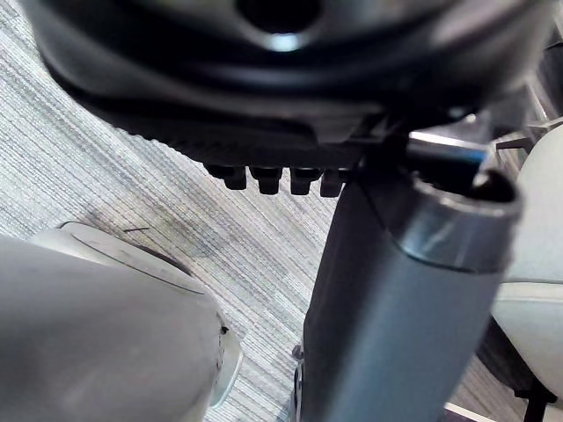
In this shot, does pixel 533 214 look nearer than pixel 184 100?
No

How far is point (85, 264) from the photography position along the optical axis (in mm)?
146

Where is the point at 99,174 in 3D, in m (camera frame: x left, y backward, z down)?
(0.259, -0.352, -0.067)

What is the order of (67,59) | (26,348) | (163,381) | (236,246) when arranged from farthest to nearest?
(236,246) → (163,381) → (26,348) → (67,59)

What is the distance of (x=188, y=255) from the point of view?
1.289 feet

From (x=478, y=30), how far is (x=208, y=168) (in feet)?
0.250

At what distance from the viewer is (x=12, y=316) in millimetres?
84

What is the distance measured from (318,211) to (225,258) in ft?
0.653

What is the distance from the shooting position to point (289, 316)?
1.526 feet

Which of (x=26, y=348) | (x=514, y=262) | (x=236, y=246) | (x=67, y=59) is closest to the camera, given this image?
(x=67, y=59)

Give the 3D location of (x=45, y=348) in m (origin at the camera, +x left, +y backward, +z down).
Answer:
(0.080, -0.084, 0.040)

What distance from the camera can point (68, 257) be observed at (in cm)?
14.2

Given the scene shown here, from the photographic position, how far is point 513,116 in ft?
0.159

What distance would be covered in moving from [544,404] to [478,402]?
282 mm

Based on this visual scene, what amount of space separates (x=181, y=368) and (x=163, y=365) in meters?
0.015

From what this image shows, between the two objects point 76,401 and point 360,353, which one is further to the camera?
point 76,401

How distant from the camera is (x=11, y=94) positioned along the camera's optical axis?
320 millimetres

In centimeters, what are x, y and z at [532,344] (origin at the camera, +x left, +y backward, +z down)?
(-50.4, -54.1, 25.2)

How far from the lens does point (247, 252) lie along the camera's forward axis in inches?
17.18

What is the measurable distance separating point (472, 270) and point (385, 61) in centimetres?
3.5

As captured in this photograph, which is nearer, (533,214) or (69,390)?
(69,390)

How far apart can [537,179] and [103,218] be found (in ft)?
2.730

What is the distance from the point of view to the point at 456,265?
0.133ft
